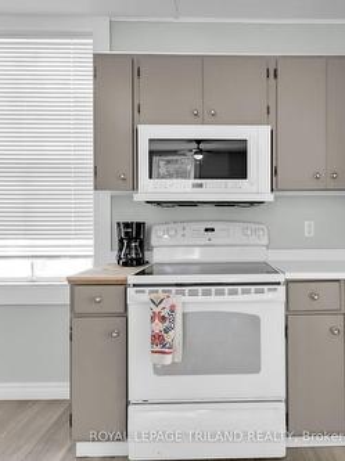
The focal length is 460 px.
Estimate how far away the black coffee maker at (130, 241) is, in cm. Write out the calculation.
Edges: (130, 221), (130, 267)
True size ≈ 27.8 cm
Size in pixels = 267 - 221 = 46 px
Distance from the camera = focal length · true size / size in pixels = 460 · 27.8 / 46 = 278.0 cm
